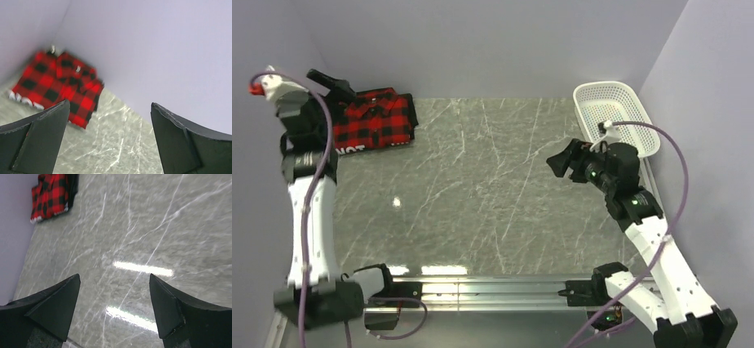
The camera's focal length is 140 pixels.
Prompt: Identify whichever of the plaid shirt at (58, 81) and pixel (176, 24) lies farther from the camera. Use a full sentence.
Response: Between the plaid shirt at (58, 81) and pixel (176, 24), the more distant from the lens is the plaid shirt at (58, 81).

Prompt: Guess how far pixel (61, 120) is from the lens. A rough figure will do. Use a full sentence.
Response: Looking through the camera, pixel (61, 120) is about 0.13 metres away.

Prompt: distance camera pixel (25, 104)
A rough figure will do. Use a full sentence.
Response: The camera sees pixel (25, 104) at a depth of 0.46 metres.

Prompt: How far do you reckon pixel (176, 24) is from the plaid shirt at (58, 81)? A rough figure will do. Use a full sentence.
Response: The Euclidean distance from pixel (176, 24) to the plaid shirt at (58, 81) measures 0.42 metres.

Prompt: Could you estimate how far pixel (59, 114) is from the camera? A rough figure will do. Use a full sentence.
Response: Judging by eye, pixel (59, 114) is 0.12 metres from the camera.

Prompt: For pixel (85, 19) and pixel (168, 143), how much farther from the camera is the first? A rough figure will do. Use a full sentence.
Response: The range offset of pixel (85, 19) beyond pixel (168, 143) is 0.40 metres.

